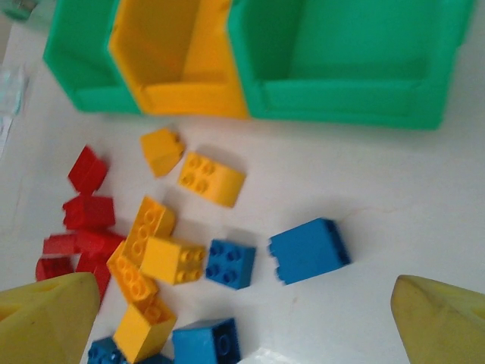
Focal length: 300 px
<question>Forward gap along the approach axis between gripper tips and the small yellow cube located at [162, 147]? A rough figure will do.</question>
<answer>roughly 0.19 m</answer>
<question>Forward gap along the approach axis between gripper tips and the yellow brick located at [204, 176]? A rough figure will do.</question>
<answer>roughly 0.16 m</answer>
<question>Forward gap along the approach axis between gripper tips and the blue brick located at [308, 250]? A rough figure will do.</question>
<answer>roughly 0.08 m</answer>
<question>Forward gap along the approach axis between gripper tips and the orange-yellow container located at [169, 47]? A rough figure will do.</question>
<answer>roughly 0.24 m</answer>
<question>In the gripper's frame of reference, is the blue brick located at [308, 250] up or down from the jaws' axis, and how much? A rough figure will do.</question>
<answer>0.05 m down</answer>
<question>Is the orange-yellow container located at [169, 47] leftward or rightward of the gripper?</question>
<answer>left</answer>
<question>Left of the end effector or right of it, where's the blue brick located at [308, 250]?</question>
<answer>right</answer>
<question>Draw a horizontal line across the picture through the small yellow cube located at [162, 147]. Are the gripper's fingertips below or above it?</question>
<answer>below</answer>
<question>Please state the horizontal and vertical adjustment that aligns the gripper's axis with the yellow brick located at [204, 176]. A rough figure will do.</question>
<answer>0.03 m left; 0.04 m down</answer>
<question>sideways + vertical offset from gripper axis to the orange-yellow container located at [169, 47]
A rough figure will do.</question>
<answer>0.07 m left; 0.06 m up</answer>
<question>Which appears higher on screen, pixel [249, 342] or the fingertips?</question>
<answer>the fingertips</answer>
